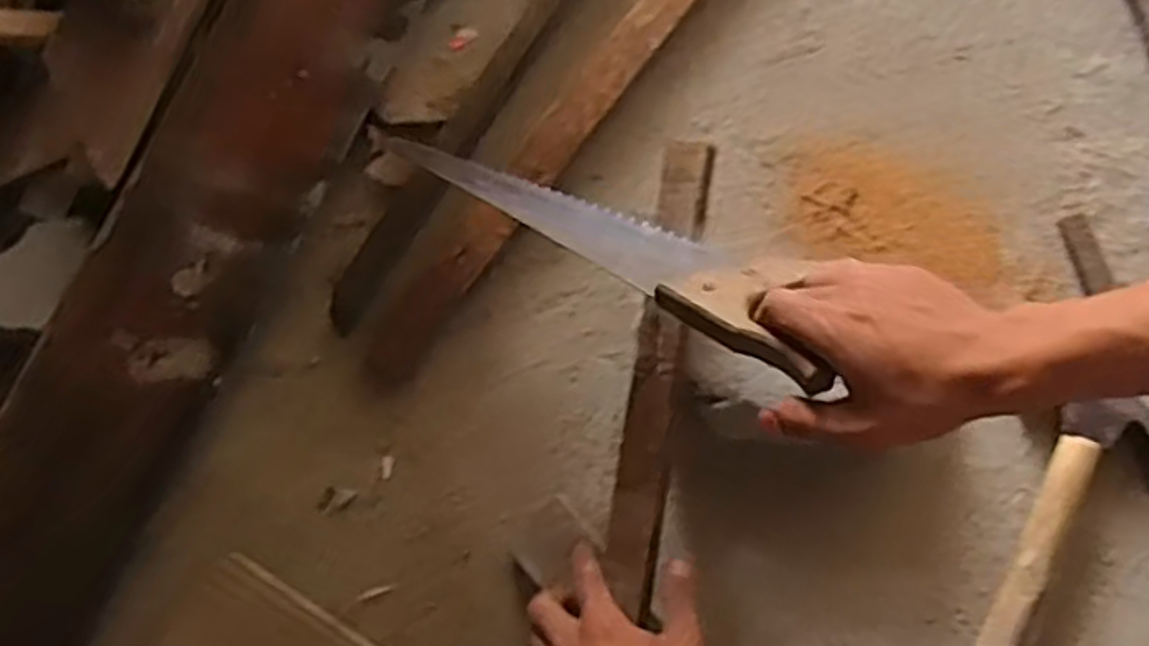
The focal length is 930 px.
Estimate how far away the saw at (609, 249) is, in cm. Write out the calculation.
Endpoints: (393, 138), (831, 394)
Physical size ≈ 32.0 cm
Apparent size = √((831 − 393)² + (394 − 138)²) = 507 px
Depth = focal length × physical size / apparent size = 930 × 32.0 / 507 = 58.7 cm
